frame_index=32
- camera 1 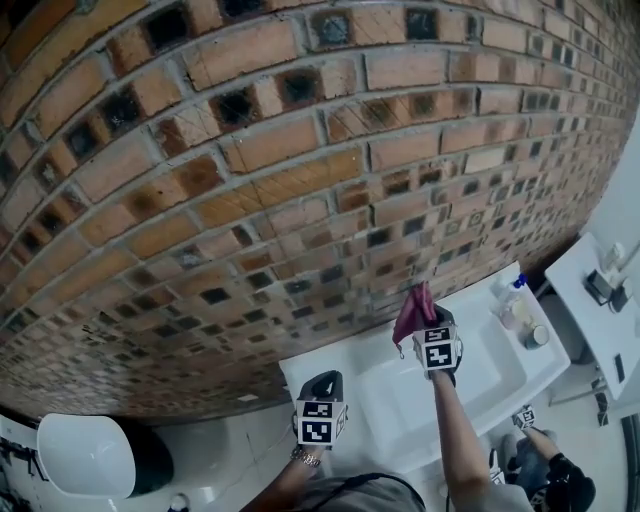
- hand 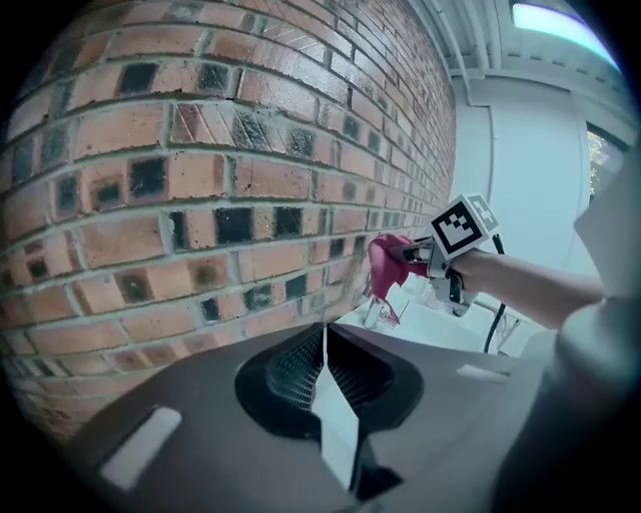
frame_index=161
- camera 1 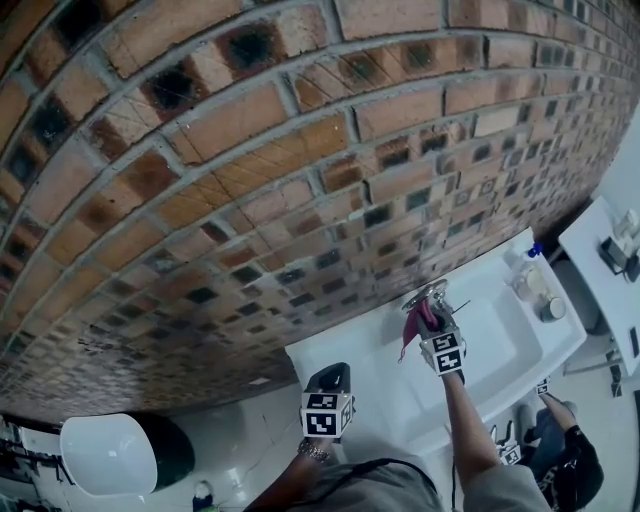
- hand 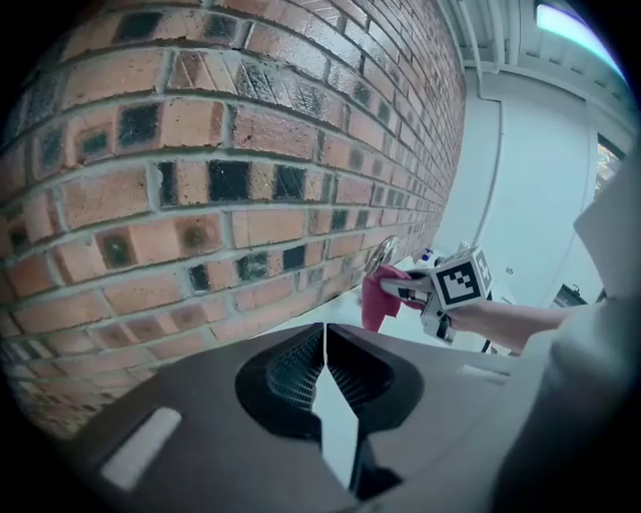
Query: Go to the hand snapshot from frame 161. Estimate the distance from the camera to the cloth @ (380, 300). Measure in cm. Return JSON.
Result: {"estimate_cm": 29.6}
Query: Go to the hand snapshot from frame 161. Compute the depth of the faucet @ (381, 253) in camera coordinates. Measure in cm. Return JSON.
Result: {"estimate_cm": 28.0}
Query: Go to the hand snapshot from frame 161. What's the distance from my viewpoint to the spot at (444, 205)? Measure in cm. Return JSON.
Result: {"estimate_cm": 104.7}
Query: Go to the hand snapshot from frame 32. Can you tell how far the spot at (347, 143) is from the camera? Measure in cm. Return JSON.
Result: {"estimate_cm": 23.4}
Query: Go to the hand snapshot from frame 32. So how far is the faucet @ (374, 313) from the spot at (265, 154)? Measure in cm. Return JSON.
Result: {"estimate_cm": 45.9}
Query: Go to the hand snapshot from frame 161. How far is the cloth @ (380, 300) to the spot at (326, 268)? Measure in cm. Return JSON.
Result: {"estimate_cm": 13.4}
